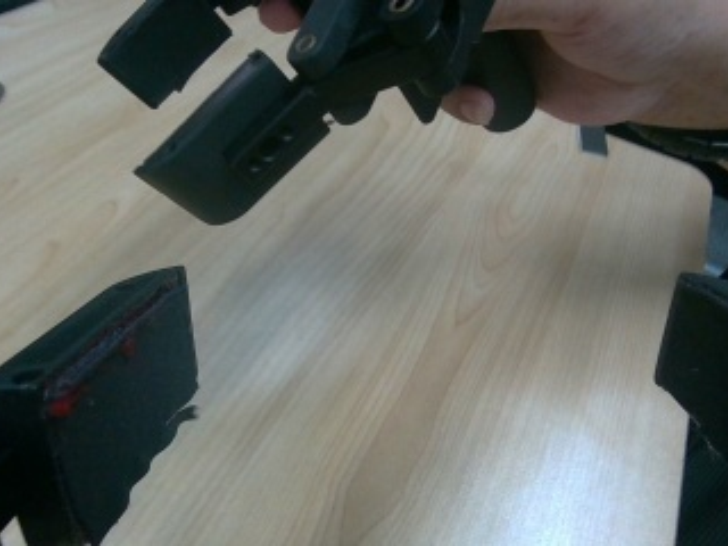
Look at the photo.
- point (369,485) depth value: 21.4 cm
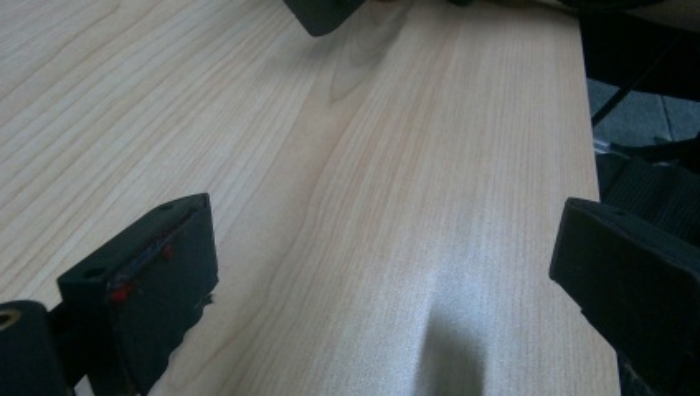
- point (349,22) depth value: 21.1 cm
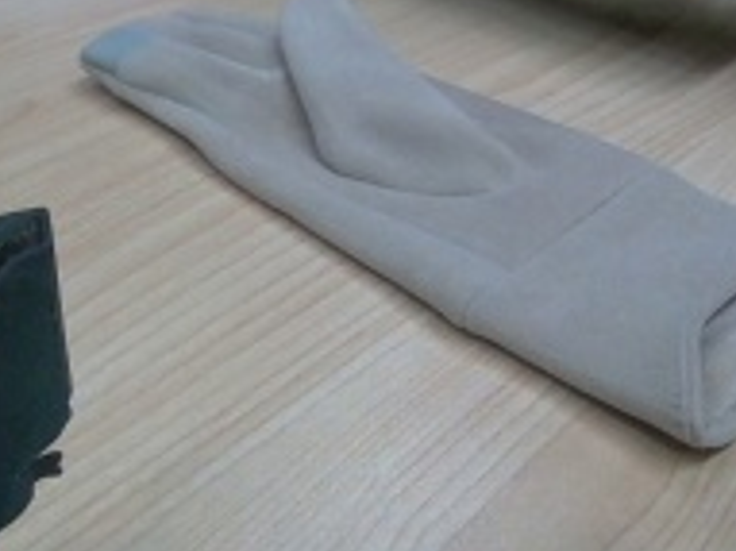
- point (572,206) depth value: 23.3 cm
